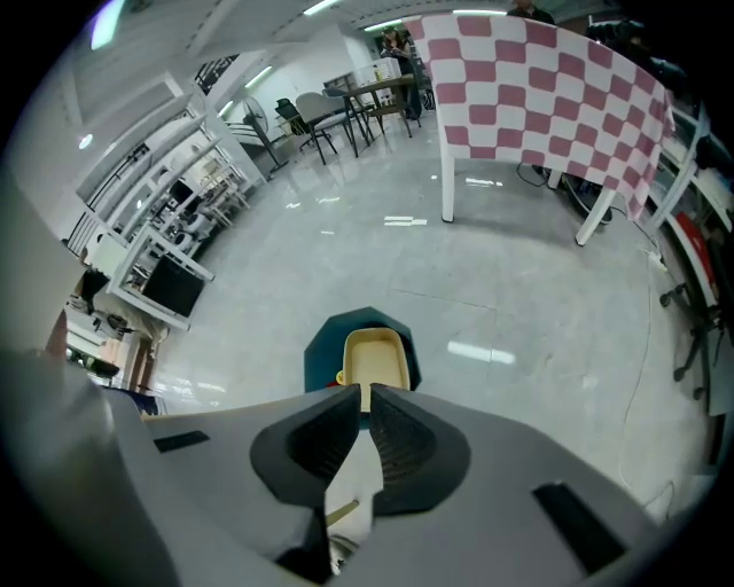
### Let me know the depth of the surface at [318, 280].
~33.4 in.

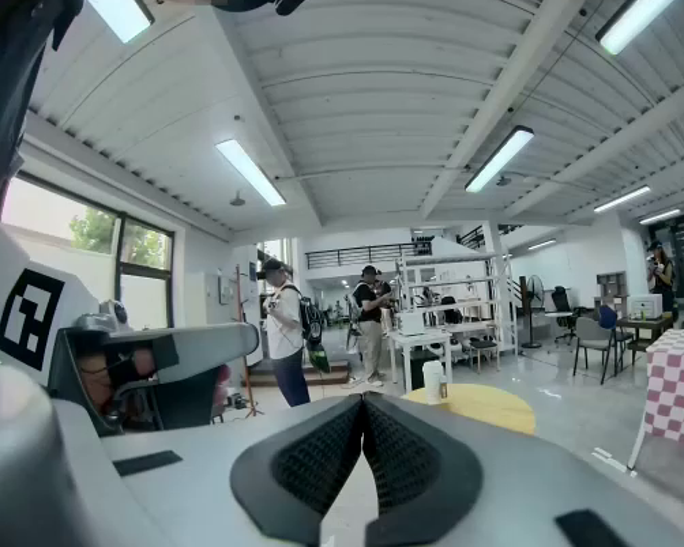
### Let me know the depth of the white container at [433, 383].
~29.2 in.

